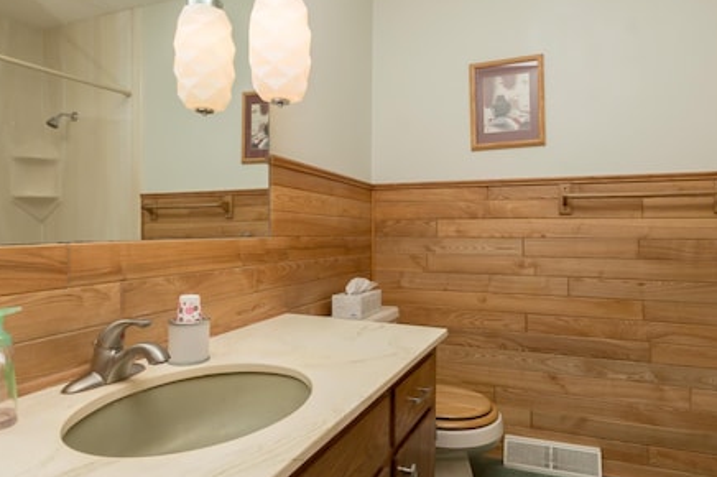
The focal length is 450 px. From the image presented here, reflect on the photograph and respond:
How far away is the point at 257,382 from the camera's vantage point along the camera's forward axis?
107 centimetres

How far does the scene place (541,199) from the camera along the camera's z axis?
2.07 m

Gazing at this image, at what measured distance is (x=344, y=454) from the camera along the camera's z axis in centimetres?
83

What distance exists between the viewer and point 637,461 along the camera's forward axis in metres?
1.92

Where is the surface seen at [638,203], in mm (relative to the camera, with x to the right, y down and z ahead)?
(1235, -157, 1906)

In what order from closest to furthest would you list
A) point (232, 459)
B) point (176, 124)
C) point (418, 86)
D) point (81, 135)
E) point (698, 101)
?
point (232, 459) → point (81, 135) → point (176, 124) → point (698, 101) → point (418, 86)

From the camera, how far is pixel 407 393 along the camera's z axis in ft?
3.72

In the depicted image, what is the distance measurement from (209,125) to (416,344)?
0.87 meters

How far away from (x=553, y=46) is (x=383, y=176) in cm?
103

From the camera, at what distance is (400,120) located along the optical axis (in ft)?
7.78

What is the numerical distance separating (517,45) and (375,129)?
82 centimetres

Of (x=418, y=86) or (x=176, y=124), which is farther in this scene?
(x=418, y=86)

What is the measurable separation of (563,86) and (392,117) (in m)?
0.86

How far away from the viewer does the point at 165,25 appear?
1.21 m

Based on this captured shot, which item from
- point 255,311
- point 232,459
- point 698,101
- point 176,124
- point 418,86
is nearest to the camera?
point 232,459

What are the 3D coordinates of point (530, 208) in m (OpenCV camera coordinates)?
(0.82, -0.15, 2.09)

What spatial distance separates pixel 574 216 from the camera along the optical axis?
2.01 metres

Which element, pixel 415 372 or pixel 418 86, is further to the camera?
pixel 418 86

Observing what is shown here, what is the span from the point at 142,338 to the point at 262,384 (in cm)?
32

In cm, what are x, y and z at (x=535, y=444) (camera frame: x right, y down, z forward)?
(81, 94, 205)

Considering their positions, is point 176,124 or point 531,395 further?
point 531,395

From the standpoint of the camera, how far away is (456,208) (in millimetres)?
2244

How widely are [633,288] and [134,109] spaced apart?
6.58 ft
